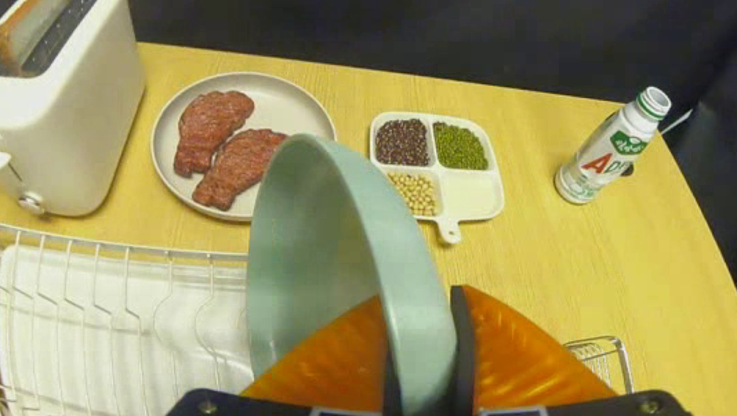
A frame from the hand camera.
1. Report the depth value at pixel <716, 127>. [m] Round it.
0.75 m, roughly.
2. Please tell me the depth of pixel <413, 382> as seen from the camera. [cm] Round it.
10 cm.
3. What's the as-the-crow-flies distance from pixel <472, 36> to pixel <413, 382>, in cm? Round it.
About 68 cm, straight-line.
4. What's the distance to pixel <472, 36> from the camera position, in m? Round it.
That's 0.66 m.
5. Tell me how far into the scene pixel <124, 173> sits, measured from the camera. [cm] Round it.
45 cm from the camera.
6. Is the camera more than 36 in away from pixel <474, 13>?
No
